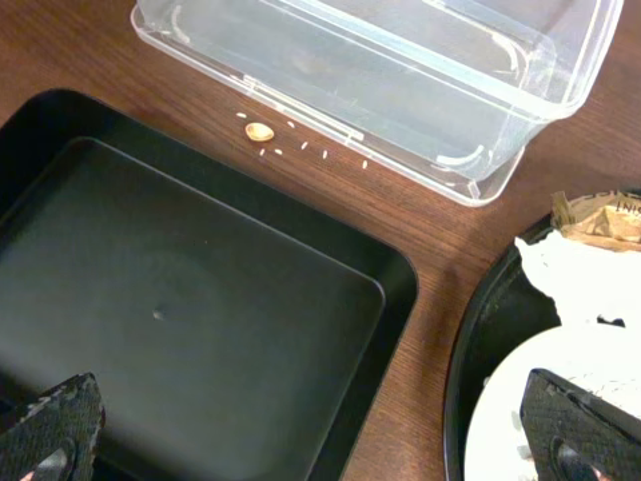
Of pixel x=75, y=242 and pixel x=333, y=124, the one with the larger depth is pixel x=333, y=124.
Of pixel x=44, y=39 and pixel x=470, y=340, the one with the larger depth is pixel x=44, y=39.
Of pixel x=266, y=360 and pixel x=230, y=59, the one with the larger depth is pixel x=230, y=59.
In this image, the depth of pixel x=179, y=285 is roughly 277 mm.
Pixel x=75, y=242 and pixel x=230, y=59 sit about 177 mm from each other.
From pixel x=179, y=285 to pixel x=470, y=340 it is 186 mm.
